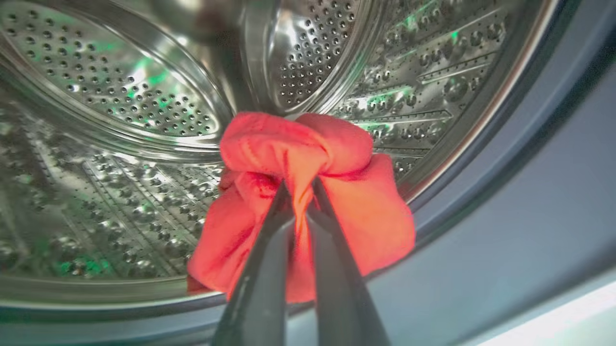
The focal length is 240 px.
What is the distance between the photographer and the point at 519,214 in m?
0.127

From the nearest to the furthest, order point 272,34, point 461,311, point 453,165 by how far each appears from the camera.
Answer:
point 461,311 < point 453,165 < point 272,34

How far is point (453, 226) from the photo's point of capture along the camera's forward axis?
16.1 centimetres

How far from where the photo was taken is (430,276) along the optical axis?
15.9cm

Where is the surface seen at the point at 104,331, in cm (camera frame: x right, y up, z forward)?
(-12.5, -10.3, 14.1)

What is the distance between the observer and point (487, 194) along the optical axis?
0.146 meters

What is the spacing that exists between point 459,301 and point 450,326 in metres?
0.016

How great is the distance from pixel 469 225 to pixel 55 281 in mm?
264

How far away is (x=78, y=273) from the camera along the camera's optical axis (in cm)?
15.4

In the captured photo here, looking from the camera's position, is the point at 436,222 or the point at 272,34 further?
the point at 272,34

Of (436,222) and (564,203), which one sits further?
(436,222)

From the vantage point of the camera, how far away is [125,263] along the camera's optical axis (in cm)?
18.4

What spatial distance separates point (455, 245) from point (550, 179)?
0.066m

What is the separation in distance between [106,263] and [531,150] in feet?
0.956

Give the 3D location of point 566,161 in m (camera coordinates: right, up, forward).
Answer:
(0.128, 0.003, 0.110)

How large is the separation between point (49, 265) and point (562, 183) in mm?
298

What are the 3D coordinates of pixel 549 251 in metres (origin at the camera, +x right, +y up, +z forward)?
(0.122, -0.043, 0.113)

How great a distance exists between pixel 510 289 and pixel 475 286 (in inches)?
0.70

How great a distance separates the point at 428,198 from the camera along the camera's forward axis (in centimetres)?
18.6

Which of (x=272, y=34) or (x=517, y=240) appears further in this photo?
(x=272, y=34)

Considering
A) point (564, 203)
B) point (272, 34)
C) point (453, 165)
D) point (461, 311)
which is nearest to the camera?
point (564, 203)

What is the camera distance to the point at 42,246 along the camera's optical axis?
150 mm

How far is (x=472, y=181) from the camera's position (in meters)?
0.158
